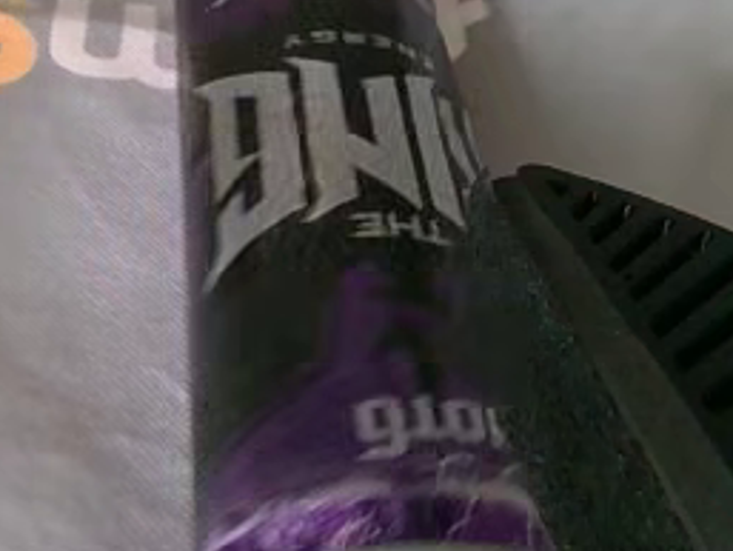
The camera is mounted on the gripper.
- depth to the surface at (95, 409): 215 mm
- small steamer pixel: not in this picture
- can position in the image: (349, 309)
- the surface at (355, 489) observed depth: 167 mm
